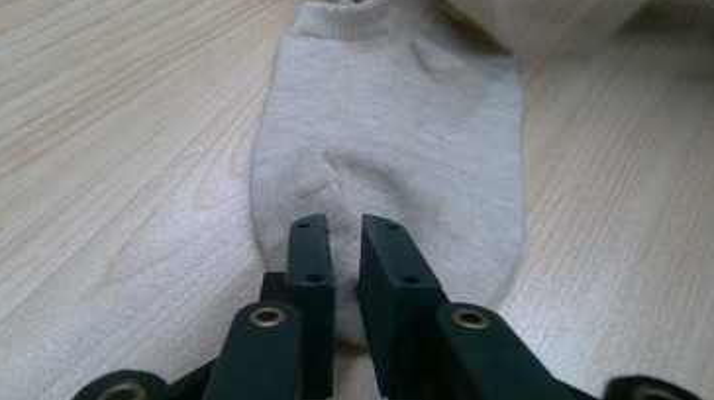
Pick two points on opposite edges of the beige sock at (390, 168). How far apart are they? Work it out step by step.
Actual size: about 8.0 cm
Edge pixels: (254, 168), (520, 168)
Size in pixels = 520 - 254 = 266 px
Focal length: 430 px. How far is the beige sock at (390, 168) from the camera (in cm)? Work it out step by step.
Distance from the camera = focal length * actual size / size in pixels = 430 * 8.0 / 266 = 12.9 cm
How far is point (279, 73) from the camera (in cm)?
14.3
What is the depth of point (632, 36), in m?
0.18
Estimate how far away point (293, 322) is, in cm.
6.7
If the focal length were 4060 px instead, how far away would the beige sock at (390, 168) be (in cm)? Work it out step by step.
Distance from the camera = focal length * actual size / size in pixels = 4060 * 8.0 / 266 = 122.1 cm
